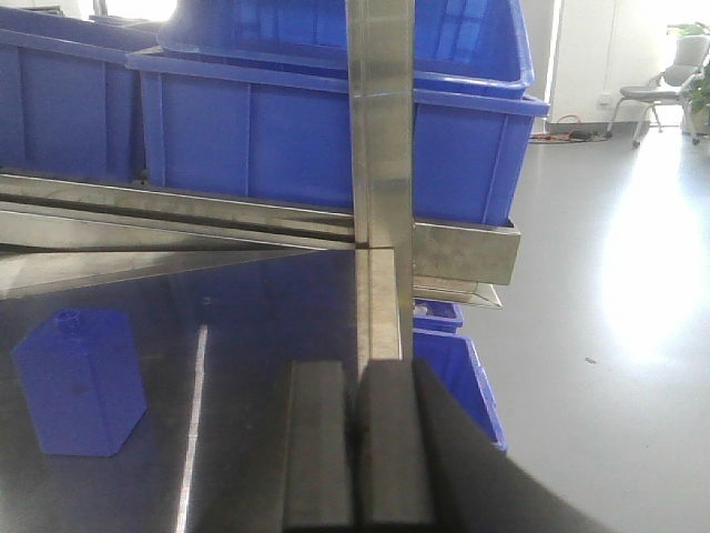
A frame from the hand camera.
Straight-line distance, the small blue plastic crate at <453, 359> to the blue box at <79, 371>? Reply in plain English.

My estimate is 97.7 centimetres.

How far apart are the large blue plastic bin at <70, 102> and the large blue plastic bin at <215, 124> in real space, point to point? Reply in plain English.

It's about 19.6 centimetres.

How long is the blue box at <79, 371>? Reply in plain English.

8.4 centimetres or so.

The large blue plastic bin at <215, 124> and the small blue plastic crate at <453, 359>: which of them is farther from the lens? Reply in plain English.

It would be the small blue plastic crate.

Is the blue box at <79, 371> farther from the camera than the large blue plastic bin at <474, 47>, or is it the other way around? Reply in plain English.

The large blue plastic bin, I'd say.

